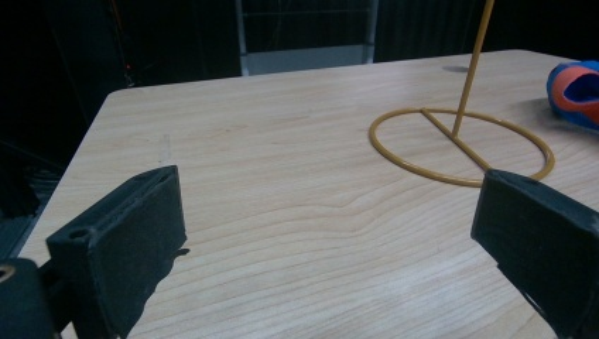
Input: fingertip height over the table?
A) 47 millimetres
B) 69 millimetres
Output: B
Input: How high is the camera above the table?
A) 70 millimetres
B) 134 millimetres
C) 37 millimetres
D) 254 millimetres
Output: B
